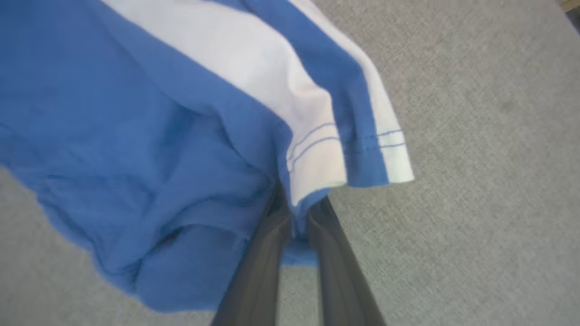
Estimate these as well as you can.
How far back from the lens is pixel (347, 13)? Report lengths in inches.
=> 4.7 inches.
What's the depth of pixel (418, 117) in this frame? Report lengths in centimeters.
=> 12.1 centimeters.
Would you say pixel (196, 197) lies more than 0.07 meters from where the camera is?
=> Yes.
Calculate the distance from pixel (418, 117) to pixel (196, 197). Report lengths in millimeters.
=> 123 millimeters.
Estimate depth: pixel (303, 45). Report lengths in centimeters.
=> 10.5 centimeters.
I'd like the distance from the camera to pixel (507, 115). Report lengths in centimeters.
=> 12.5 centimeters.
